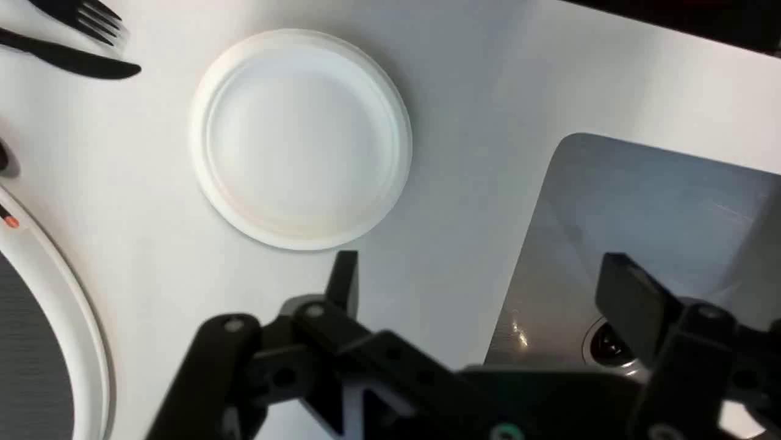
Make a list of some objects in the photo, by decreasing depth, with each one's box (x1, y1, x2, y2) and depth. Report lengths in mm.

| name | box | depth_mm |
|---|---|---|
| metal sink | [486, 134, 781, 374] | 592 |
| white paper plate | [190, 29, 412, 250] | 325 |
| white paper plate | [0, 187, 110, 440] | 324 |
| black plastic knife | [0, 28, 142, 79] | 297 |

